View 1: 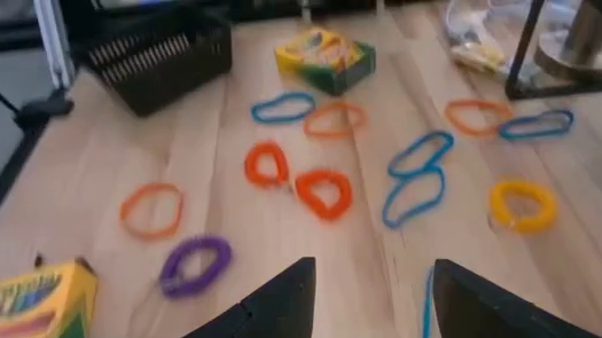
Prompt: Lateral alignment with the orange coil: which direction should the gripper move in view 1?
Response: left

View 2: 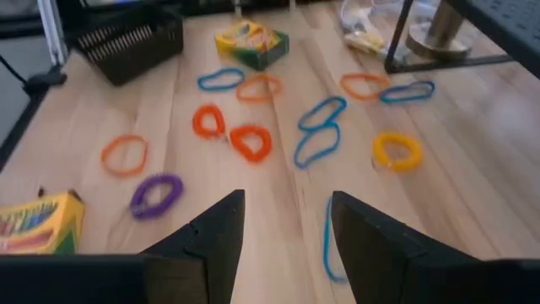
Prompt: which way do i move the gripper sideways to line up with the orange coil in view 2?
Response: left

